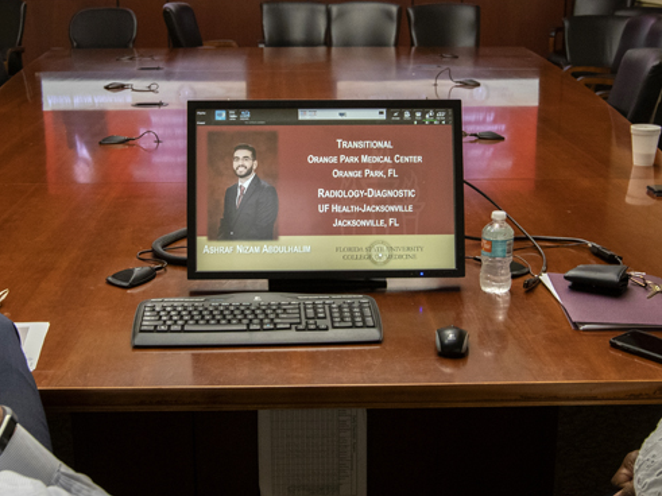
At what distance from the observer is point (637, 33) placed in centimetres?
510

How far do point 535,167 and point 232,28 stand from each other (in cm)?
572

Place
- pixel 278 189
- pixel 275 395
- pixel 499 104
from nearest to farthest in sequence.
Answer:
1. pixel 275 395
2. pixel 278 189
3. pixel 499 104

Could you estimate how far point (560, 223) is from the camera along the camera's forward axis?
6.93 ft

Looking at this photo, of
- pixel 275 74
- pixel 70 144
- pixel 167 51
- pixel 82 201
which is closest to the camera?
pixel 82 201

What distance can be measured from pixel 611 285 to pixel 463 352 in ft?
1.27

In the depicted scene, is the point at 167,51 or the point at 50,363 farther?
the point at 167,51

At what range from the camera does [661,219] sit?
2.15 metres

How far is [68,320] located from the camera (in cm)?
158

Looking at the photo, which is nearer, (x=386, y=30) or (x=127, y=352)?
(x=127, y=352)

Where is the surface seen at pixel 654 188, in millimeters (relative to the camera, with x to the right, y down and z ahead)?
(861, -162, 2368)

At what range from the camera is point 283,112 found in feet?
5.48

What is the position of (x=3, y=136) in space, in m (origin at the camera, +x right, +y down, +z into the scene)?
(-1.14, -0.39, 3.01)

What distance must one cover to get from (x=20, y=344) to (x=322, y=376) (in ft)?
1.66

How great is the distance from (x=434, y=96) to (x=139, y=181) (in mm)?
1784

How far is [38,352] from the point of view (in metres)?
1.46

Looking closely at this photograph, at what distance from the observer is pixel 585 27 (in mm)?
6115

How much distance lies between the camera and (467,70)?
15.7ft

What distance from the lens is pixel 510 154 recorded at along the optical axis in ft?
9.19

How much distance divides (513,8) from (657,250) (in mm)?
6389

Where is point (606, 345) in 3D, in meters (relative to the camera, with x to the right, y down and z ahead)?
(0.47, 0.16, 1.52)

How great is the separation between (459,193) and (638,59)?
2.32 meters

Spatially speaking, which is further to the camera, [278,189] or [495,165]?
[495,165]
